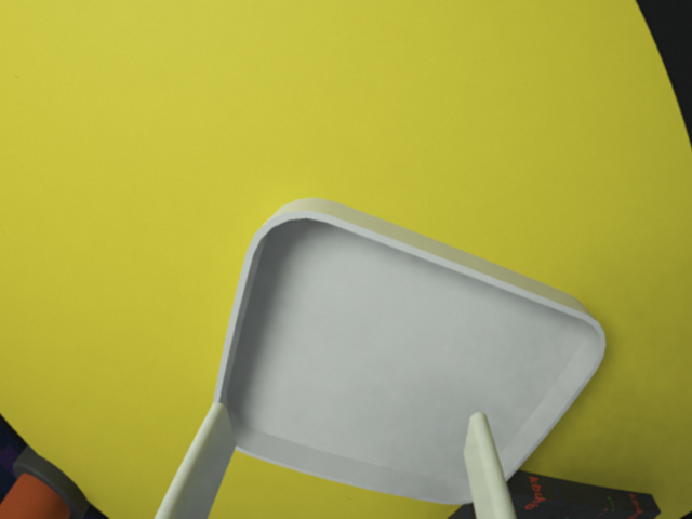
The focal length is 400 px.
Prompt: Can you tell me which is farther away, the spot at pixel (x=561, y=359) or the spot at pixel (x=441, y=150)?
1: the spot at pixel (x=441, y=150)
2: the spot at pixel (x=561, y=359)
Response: 2

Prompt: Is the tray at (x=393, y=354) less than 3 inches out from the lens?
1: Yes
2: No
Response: 2

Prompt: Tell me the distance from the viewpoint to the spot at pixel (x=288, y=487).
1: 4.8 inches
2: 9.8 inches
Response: 2

